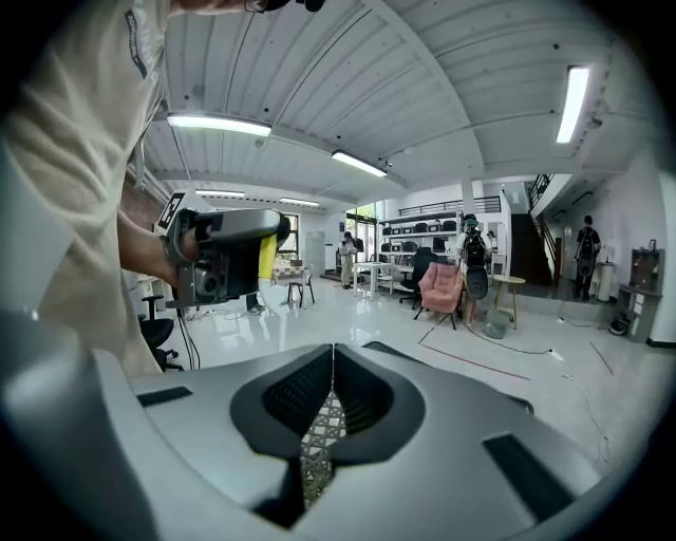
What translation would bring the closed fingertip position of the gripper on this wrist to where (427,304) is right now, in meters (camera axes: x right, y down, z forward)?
(1.314, 0.473, 1.979)

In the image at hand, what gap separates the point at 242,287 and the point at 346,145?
119.16 inches

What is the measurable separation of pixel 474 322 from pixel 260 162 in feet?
15.573

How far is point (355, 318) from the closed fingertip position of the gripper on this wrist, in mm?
2512

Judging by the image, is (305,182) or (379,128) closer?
(379,128)

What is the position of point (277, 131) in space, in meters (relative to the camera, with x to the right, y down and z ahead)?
(-0.829, -1.917, 1.747)

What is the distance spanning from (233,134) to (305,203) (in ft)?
9.582

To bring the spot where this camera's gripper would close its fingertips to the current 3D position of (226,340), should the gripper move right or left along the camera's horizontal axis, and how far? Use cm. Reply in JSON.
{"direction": "left", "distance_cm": 137.1}

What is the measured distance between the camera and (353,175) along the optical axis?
3.417 metres

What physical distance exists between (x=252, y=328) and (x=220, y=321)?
0.650m

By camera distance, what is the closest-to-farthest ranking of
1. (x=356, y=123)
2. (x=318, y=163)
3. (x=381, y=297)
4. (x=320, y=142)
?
(x=356, y=123), (x=320, y=142), (x=318, y=163), (x=381, y=297)

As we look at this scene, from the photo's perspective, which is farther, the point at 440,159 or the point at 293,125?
the point at 440,159

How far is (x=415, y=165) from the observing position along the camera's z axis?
2.759 meters

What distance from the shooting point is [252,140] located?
6.451 ft

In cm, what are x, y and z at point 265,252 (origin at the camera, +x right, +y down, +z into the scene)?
(-7.4, -1.7, 15.8)

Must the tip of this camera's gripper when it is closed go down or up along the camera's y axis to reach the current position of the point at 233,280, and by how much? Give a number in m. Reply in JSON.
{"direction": "up", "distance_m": 0.038}

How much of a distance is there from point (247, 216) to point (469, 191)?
4.079 metres

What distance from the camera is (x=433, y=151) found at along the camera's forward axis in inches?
86.26

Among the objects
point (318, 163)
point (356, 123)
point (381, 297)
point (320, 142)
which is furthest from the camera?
point (381, 297)

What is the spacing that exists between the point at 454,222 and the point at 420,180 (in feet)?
4.973

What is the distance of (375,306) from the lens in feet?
9.777

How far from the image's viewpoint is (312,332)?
2052 mm

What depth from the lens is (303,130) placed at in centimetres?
191.8

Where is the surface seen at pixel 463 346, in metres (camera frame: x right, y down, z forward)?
(1.475, 0.906, 1.458)

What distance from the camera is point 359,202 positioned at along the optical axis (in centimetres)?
501.5

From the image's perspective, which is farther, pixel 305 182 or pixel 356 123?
pixel 305 182

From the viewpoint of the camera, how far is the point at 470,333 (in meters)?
1.679
